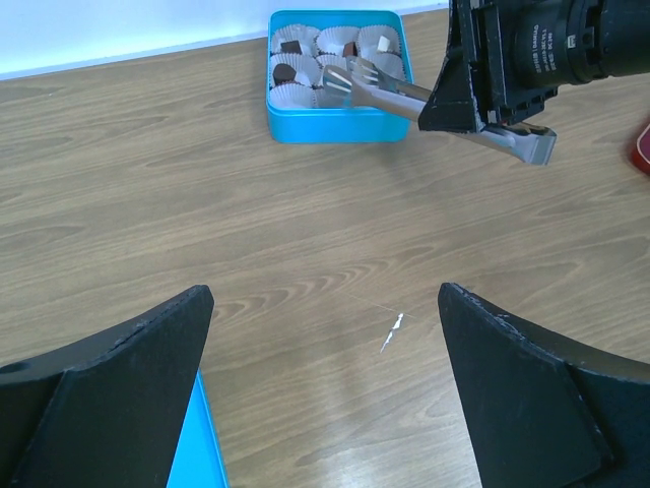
- How far off is pixel [362, 53] from whoever took this picture?
- 22.0 inches
- Camera-to-paper cups @ [335, 41] range?
- 22.3 inches
- The teal box @ [335, 127] — depth?
- 19.5 inches
